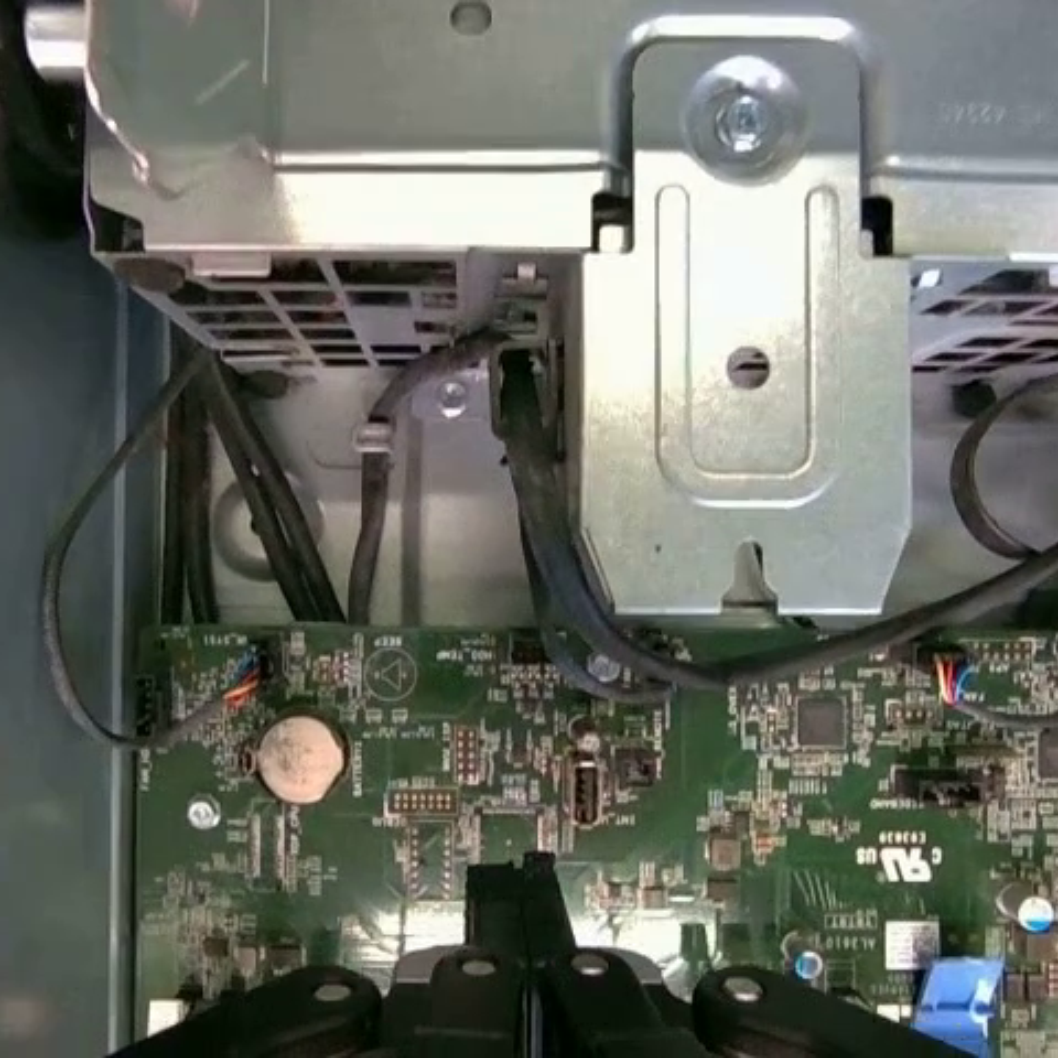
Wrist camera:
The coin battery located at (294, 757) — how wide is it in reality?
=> My estimate is 2.1 cm.
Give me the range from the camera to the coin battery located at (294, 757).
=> The camera is 20.1 cm from the coin battery located at (294, 757).
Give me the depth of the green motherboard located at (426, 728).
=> It's 20.7 cm away.
